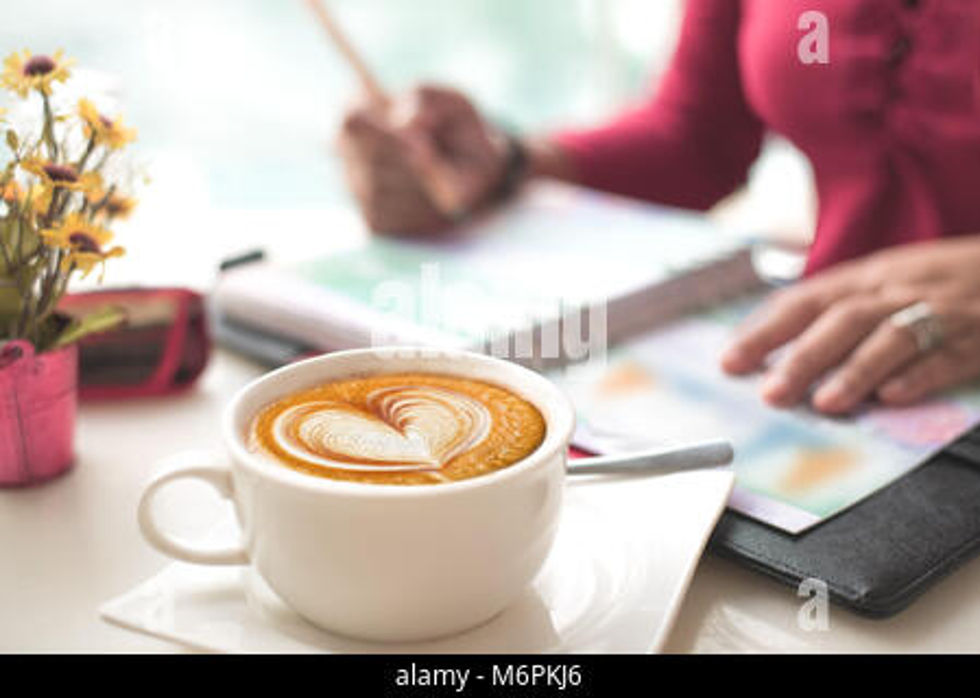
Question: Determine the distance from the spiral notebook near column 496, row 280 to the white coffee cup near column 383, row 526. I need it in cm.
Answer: About 28.3 cm.

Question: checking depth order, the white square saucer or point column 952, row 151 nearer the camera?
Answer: The white square saucer.

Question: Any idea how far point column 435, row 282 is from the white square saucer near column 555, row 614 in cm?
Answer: About 25.9 cm.

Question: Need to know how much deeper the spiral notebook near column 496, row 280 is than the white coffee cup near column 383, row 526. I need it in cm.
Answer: About 27.0 cm.

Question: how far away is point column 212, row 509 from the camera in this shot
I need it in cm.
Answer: About 52.7 cm.

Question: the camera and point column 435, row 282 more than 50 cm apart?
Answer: Yes.

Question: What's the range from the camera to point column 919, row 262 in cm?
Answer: About 63.9 cm.

